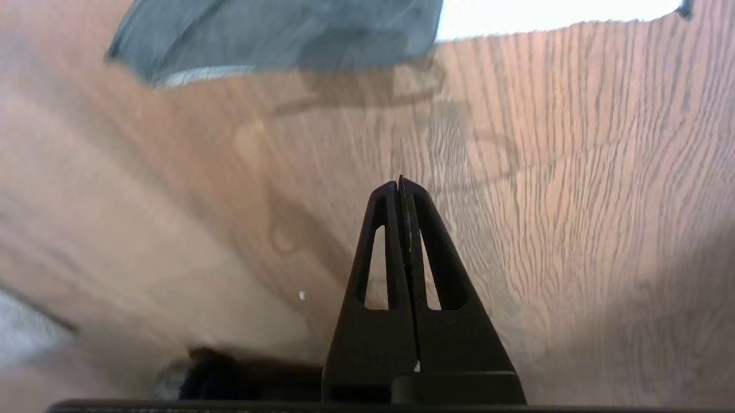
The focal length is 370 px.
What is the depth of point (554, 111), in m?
0.276
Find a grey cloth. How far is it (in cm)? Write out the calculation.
Location: (185, 39)
Endpoints: (112, 41), (433, 41)
Size in pixels = 433 - 112 = 321 px
Physical size ≈ 20.6 cm
Depth = focal length × physical size / size in pixels = 370 × 20.6 / 321 = 23.7 cm
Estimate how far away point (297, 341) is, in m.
0.496
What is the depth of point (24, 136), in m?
0.286
